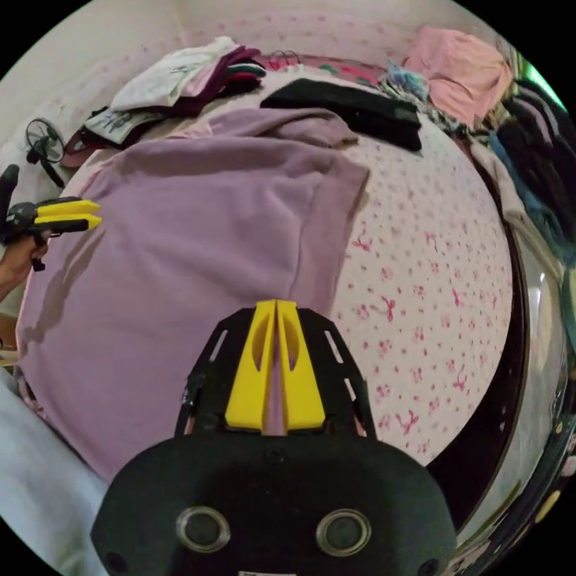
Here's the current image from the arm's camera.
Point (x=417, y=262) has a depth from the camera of 8.4 in.
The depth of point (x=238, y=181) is 9.7 in.
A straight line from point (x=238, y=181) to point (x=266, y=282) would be 6.3 in long.
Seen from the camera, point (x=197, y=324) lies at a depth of 7.0 in.
